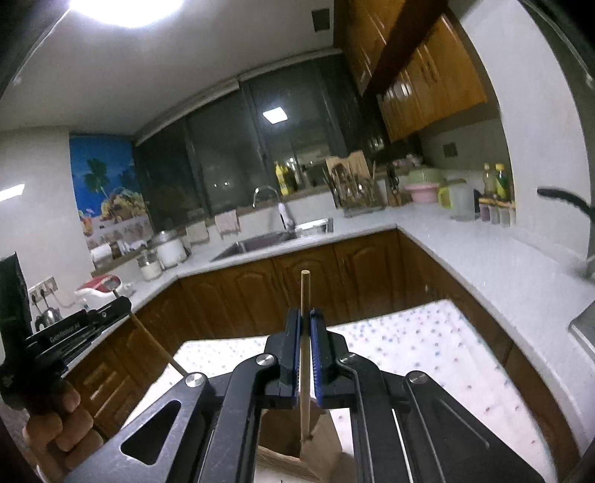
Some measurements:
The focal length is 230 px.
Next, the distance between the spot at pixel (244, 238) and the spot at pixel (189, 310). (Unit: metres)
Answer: about 0.72 meters
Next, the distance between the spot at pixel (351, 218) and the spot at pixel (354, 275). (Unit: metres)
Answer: about 0.43 meters
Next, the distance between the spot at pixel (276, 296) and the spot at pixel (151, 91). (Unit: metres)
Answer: about 1.92 meters
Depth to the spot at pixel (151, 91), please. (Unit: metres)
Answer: about 1.18 meters
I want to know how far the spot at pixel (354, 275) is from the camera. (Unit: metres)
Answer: about 1.24 meters
